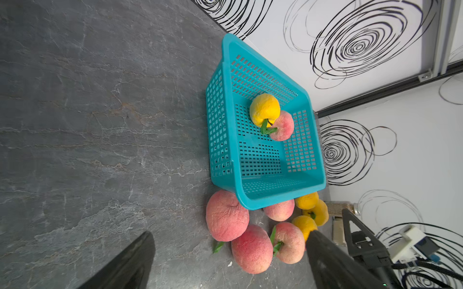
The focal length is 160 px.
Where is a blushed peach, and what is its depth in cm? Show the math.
Position in the image: (278, 212)
Endpoints: (267, 216), (293, 208)
Span in the image = √((293 − 267)² + (216 − 208)²) = 27 px
Actual span ≈ 6.0 cm
Distance from the camera = focal length × actual span ÷ span in the image = 160 × 6.0 ÷ 27 = 35.6 cm
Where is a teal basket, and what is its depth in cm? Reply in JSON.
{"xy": [269, 171], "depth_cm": 44.4}
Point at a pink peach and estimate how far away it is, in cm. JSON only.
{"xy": [227, 217], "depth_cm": 24.6}
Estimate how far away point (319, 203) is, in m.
0.496
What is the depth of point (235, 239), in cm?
28.9
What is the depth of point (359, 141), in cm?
76.2
